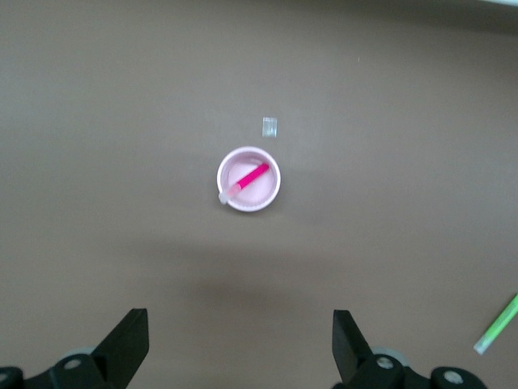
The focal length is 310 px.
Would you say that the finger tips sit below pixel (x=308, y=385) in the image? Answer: no
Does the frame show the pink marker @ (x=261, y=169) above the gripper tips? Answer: yes
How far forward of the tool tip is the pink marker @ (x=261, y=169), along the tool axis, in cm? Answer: 31.5
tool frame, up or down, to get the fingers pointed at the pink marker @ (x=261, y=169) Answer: up
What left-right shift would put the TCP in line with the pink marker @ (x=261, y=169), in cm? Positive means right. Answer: +1.0
